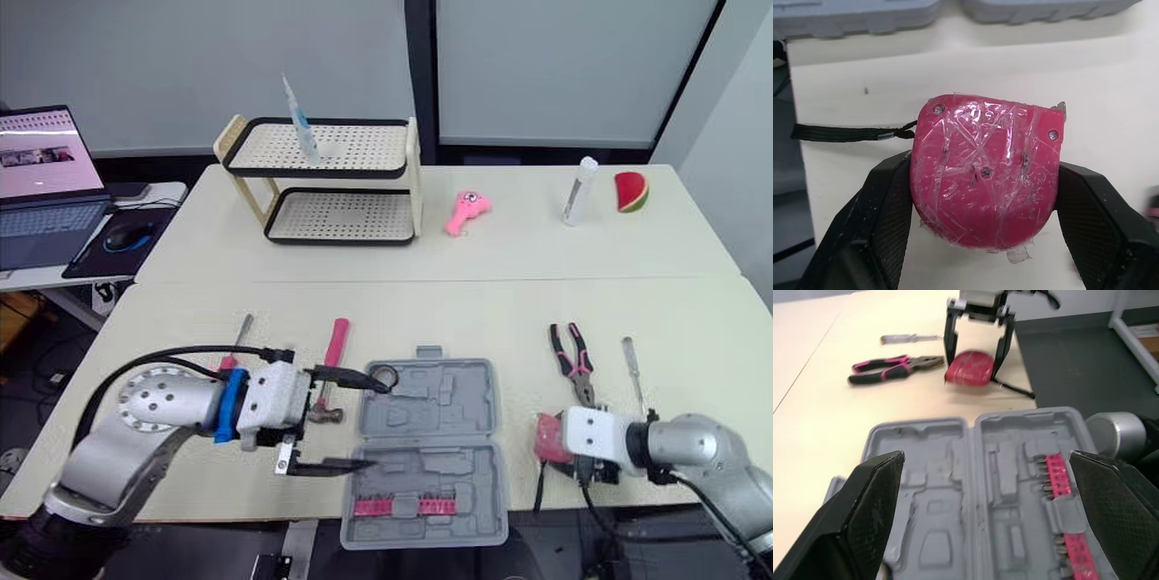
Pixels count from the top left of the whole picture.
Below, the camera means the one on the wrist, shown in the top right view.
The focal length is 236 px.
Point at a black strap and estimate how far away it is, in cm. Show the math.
Position in the image: (845, 132)
Endpoints: (791, 134), (911, 130)
Span in pixels = √((911 - 791)² + (134 - 130)²) = 120 px
Actual span ≈ 5.6 cm
Depth = focal length · actual span / span in pixels = 236 · 5.6 / 120 = 11.0 cm
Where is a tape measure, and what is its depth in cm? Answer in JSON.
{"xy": [983, 175], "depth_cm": 8.3}
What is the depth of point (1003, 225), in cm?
8.1
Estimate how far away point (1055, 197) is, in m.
0.087
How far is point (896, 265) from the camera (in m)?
0.070
